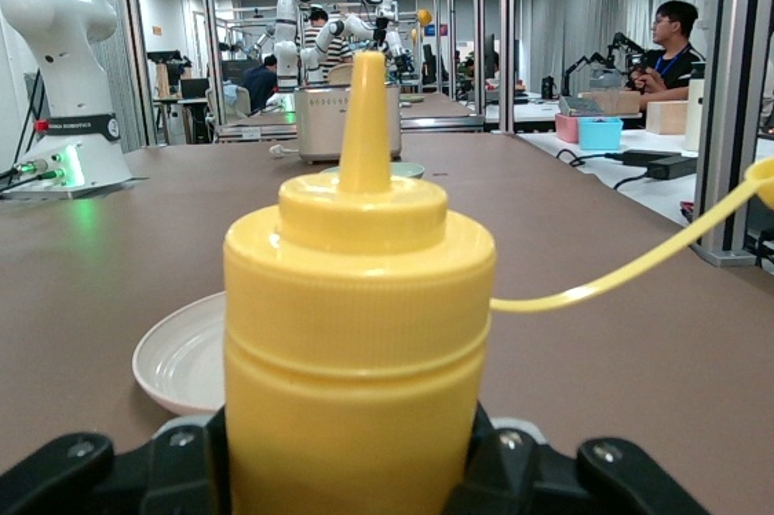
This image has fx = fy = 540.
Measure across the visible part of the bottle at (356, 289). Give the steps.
True size ≈ 4.9 cm
Endpoints: (226, 289), (490, 289)
Size in pixels = 490 - 226 = 264 px
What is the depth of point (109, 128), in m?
1.061
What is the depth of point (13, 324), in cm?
47.6
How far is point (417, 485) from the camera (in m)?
0.102
